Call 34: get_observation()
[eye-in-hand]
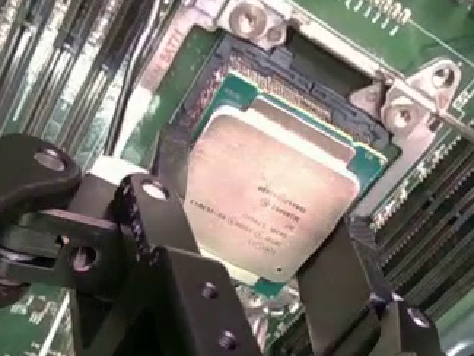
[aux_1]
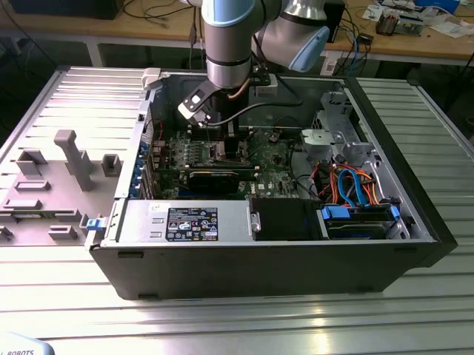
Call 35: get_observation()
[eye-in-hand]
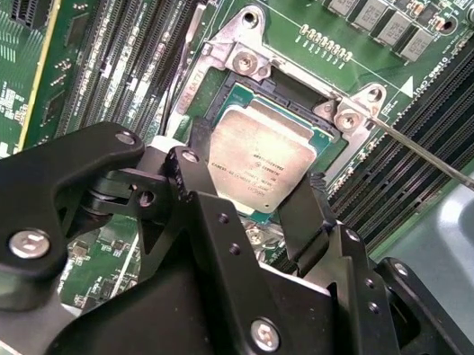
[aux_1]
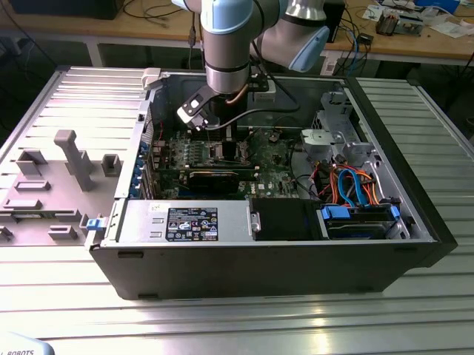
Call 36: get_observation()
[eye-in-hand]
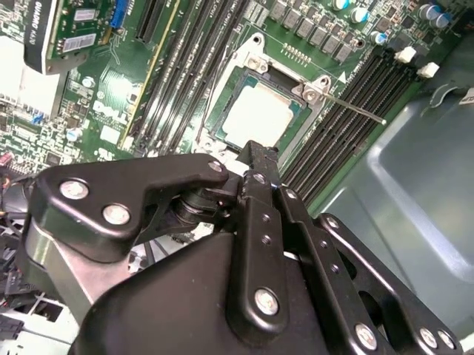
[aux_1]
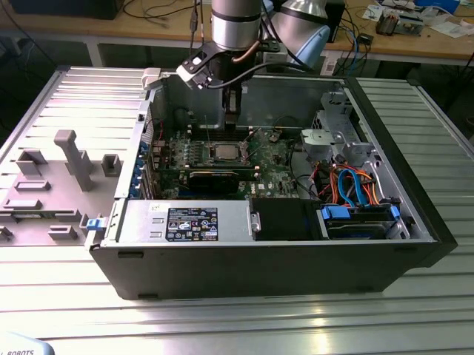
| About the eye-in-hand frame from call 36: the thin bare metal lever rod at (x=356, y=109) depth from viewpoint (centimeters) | 16.6 |
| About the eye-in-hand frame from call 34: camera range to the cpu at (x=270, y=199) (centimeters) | 14.6 |
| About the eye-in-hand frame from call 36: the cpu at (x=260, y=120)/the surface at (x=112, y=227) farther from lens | cpu at (x=260, y=120) |
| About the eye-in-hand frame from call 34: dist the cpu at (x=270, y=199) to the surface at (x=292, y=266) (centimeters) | 2.2 |
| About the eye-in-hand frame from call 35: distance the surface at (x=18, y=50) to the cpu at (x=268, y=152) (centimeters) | 10.2 |
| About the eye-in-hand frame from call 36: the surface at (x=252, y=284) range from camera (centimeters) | 6.5 |
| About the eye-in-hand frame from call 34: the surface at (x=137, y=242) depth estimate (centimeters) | 9.9 |
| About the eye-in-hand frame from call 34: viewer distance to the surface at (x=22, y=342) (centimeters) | 19.4 |
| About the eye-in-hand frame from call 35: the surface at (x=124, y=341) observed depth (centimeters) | 5.6 |
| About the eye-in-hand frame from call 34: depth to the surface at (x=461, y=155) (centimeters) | 15.8 |
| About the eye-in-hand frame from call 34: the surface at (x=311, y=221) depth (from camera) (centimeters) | 14.9 |
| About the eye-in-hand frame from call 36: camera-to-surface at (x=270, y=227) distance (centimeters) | 9.1 |
